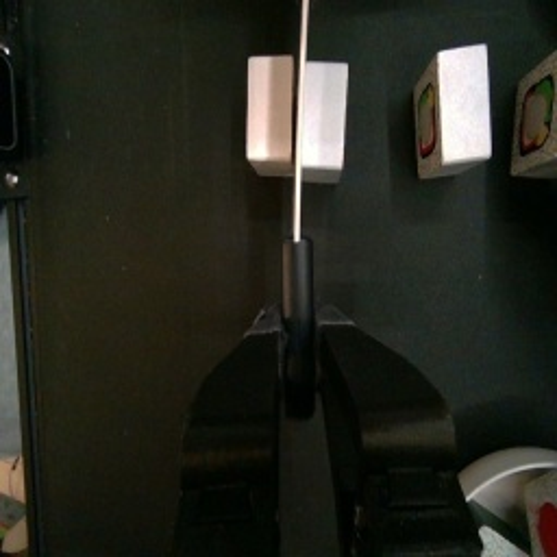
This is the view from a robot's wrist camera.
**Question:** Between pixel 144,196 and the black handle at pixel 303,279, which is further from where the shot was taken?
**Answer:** Pixel 144,196.

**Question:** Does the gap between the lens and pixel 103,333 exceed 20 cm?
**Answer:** Yes.

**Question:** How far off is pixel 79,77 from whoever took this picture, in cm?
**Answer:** About 24 cm.

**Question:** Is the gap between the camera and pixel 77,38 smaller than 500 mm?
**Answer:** Yes.

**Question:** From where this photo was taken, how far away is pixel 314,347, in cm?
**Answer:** About 12 cm.

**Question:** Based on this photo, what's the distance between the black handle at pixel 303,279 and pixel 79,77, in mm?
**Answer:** About 225 mm.

